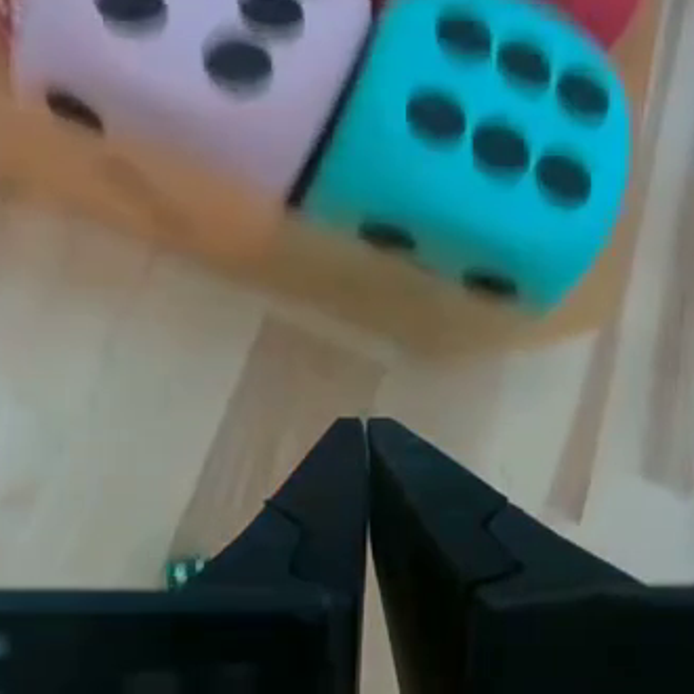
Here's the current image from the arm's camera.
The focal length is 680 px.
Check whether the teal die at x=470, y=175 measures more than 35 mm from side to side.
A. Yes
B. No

A.

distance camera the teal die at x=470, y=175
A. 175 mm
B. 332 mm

A.

